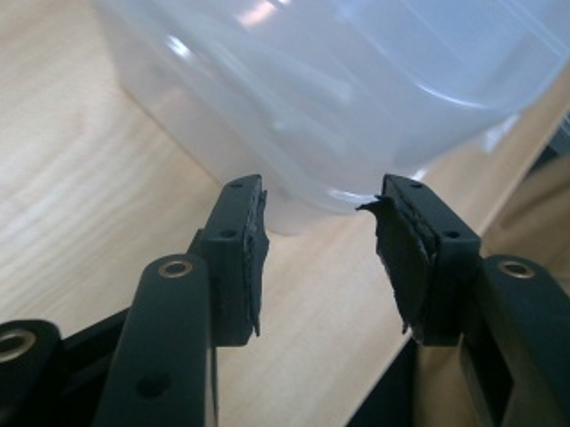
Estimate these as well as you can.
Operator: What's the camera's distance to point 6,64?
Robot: 9.5 in
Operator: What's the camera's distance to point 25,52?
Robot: 9.7 in
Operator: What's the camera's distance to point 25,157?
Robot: 9.2 in
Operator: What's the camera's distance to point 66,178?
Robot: 9.3 in
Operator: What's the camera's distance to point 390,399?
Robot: 12.7 in
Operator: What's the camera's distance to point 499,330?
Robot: 2.5 in
